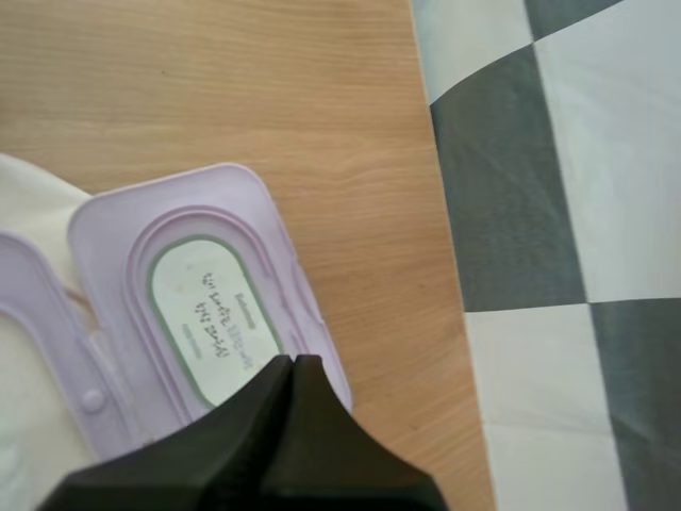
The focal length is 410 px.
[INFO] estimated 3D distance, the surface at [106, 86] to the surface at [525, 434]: 31 centimetres
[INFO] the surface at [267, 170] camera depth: 23 centimetres
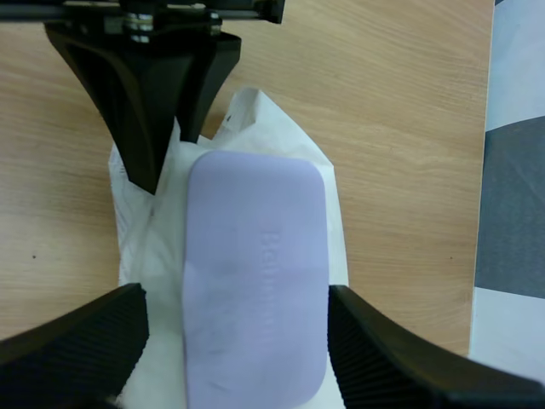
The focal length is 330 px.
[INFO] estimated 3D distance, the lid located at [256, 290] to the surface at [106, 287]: 10 centimetres
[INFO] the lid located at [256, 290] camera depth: 14 centimetres
